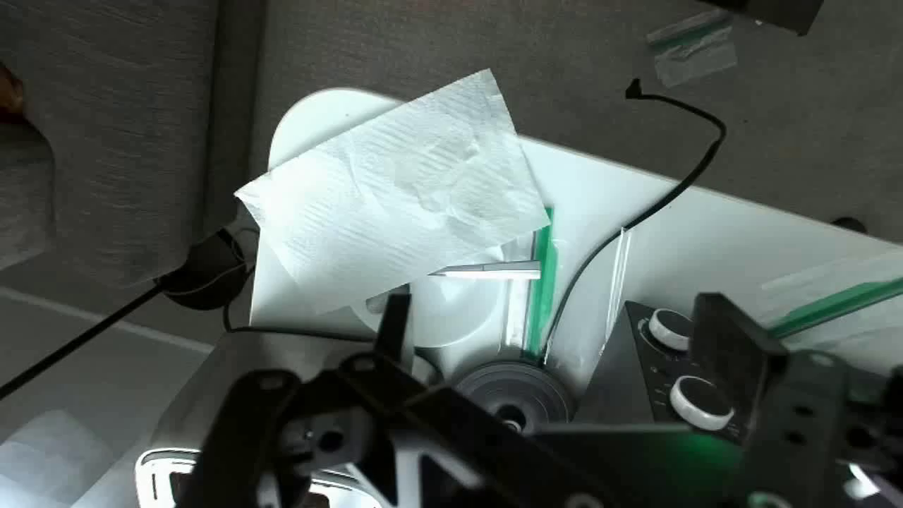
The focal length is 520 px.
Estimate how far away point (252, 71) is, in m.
1.135
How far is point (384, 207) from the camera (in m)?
0.507
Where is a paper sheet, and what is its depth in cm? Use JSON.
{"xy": [409, 195], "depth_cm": 50.1}
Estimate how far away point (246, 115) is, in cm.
116.1
